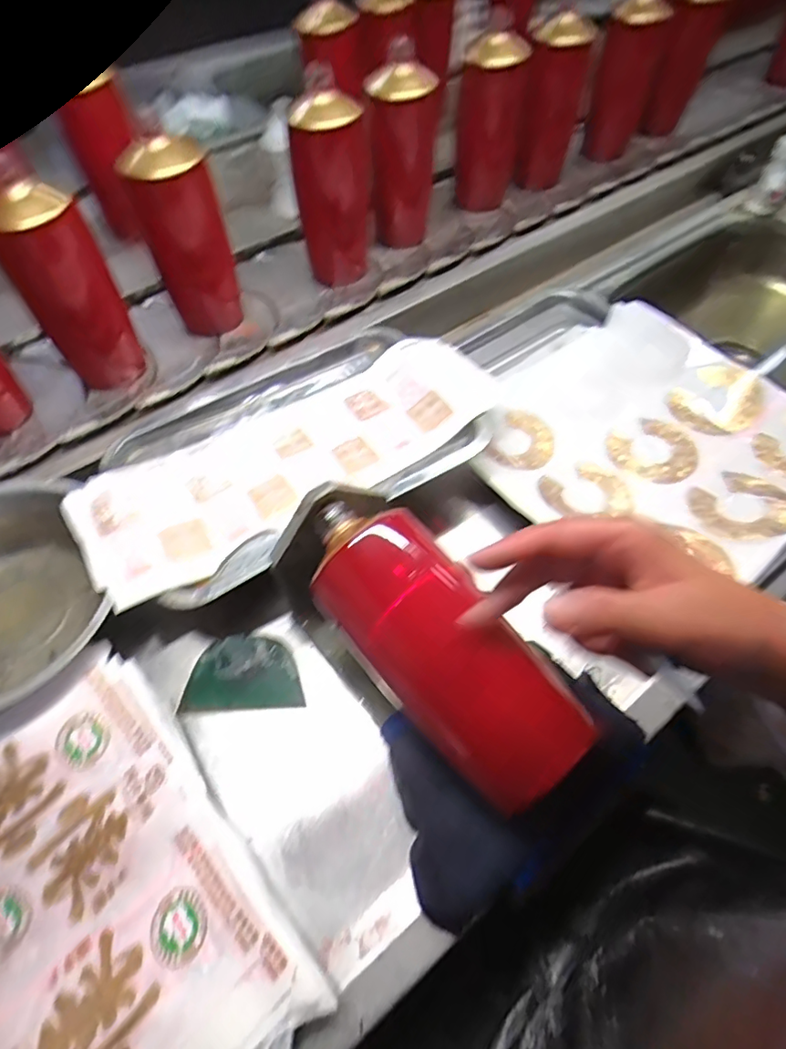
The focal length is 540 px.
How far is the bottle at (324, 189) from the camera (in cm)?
60.8
